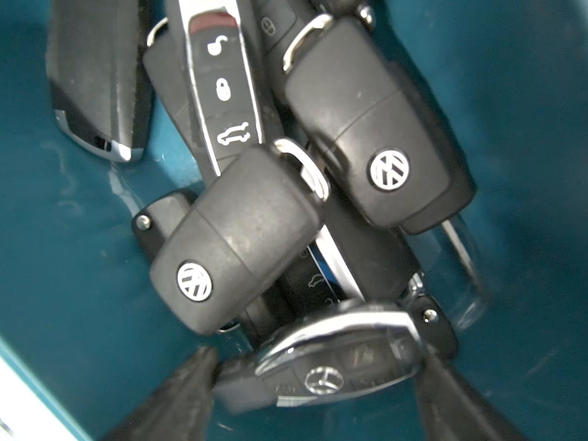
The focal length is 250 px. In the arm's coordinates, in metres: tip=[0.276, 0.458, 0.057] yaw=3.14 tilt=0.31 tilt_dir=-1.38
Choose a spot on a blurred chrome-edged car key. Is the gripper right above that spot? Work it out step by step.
Blurred chrome-edged car key: at (323, 377)
Going straight down, the gripper lands at: (314, 361)
Error right in the picture ≈ 0.004 m
Error up in the picture ≈ 0.005 m, ignoring height (the point only appears below the landing spot because of the viewpoint)
Picture right, in the arm's axes = (cos(yaw), sin(yaw)) = (cos(3.14), sin(3.14)) = (-1.000, 0.002)
Picture up, in the arm's axes = (-sin(yaw), cos(yaw)) = (-0.002, -1.000)
Move = error right · picture right + error up · picture up = 0.004 · (-1.000, 0.002) + 0.005 · (-0.002, -1.000) = (-0.004, -0.005) m
New position = tip + move = (0.276, 0.458) + (-0.004, -0.005) = (0.272, 0.453) m
Length of the move = √((-0.004)² + (-0.005)²) = 0.006 m
Lined up (within 0.02 m)? 0.006 < 0.02, so yes
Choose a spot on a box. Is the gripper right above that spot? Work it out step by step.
Box: at (541, 153)
Going straight down, the gripper lands at: (314, 361)
Error right in the picture ≈ 0.073 m
Error up in the picture ≈ 0.072 m
Picture right, in the arm's axes = (cos(yaw), sin(yaw)) = (cos(3.14), sin(3.14)) = (-1.000, 0.002)
Picture up, in the arm's axes = (-sin(yaw), cos(yaw)) = (-0.002, -1.000)
Move = error right · picture right + error up · picture up = 0.073 · (-1.000, 0.002) + 0.072 · (-0.002, -1.000) = (-0.073, -0.072) m
New position = tip + move = (0.276, 0.458) + (-0.073, -0.072) = (0.203, 0.386) m
Length of the move = √((-0.073)² + (-0.072)²) = 0.103 m
Lined up (within 0.02 m)? 0.103 ≥ 0.02, so no
